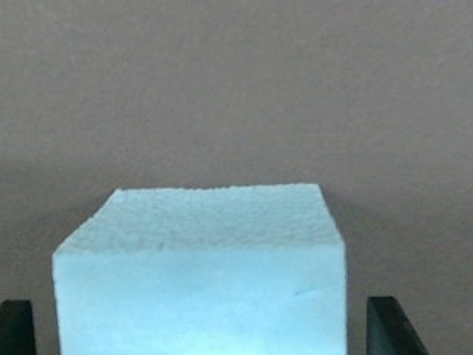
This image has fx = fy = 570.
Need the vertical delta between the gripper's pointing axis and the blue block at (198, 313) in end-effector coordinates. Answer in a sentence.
In the gripper frame, the vertical correction needed to align with the blue block at (198, 313) is 2.8cm up.
